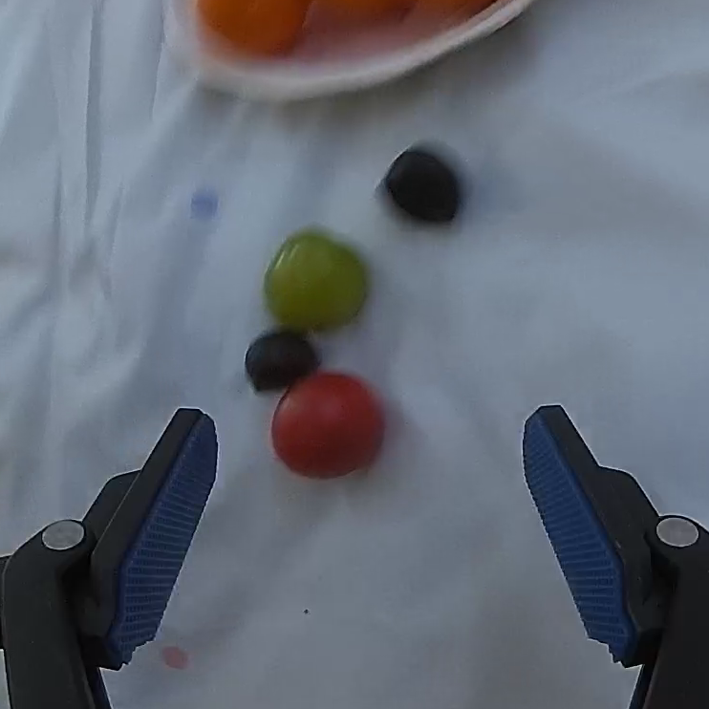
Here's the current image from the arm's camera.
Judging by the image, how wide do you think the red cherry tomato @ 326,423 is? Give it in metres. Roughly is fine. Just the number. 0.03
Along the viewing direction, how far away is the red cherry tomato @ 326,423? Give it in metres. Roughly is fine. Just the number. 0.16
